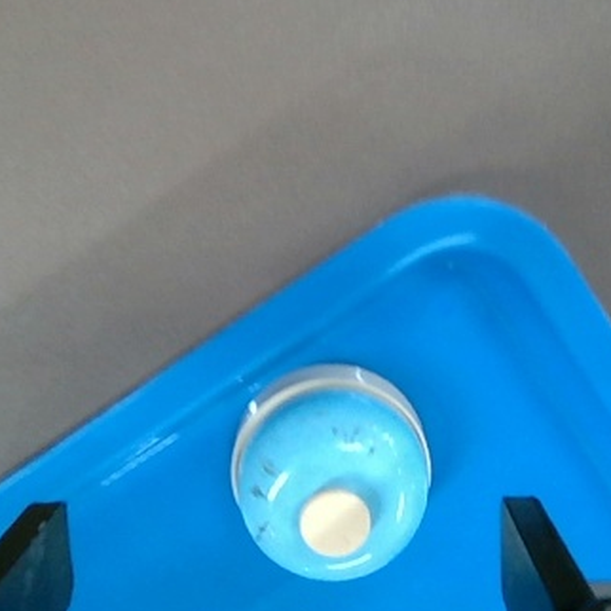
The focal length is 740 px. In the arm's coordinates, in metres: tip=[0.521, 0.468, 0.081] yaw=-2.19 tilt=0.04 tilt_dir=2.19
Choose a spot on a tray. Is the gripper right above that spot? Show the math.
Tray: at (456, 300)
Going straight down, the gripper lands at: (296, 425)
Offset right in the picture ≈ 0.051 m
Offset up in the picture ≈ 0.029 m
Picture right, in the arm's axes = (cos(yaw), sin(yaw)) = (cos(-2.19), sin(-2.19)) = (-0.580, -0.814)
Picture up, in the arm's axes = (-sin(yaw), cos(yaw)) = (0.814, -0.580)
Move = offset right × picture right + offset up × picture up = 0.051 × (-0.580, -0.814) + 0.029 × (0.814, -0.580) = (-0.006, -0.058) m
Goal = tip + move = (0.521, 0.468) + (-0.006, -0.058) = (0.515, 0.410) m
Distance to move = √((-0.006)² + (-0.058)²) = 0.058 m
Lined up (within 0.02 m)? 0.058 ≥ 0.02, so no
